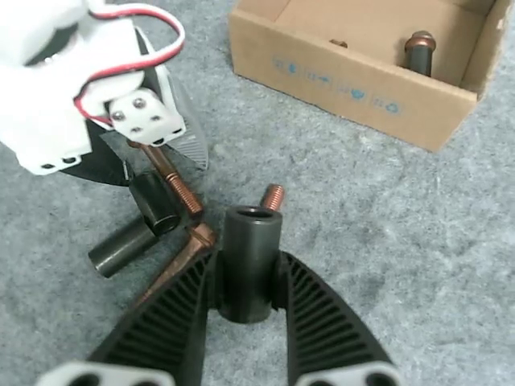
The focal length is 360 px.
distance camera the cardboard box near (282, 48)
21.9 centimetres
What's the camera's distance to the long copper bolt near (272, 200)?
21.1 centimetres
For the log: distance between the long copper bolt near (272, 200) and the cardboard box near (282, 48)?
9.2 centimetres
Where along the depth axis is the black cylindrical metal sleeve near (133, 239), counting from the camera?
19.5 centimetres
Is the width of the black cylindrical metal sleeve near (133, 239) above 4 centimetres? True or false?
False
